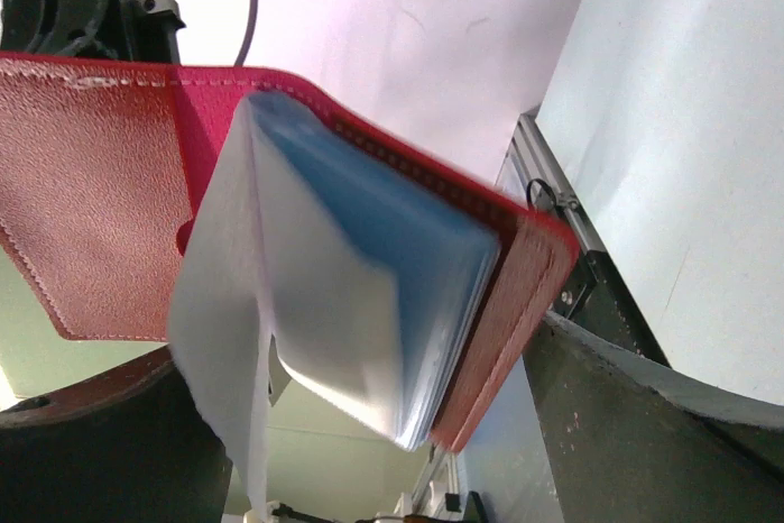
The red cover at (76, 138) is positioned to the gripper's left.
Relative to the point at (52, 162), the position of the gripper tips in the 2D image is lower.
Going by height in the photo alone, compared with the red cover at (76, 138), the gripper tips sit lower.
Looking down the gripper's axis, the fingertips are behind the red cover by 1.3 cm.
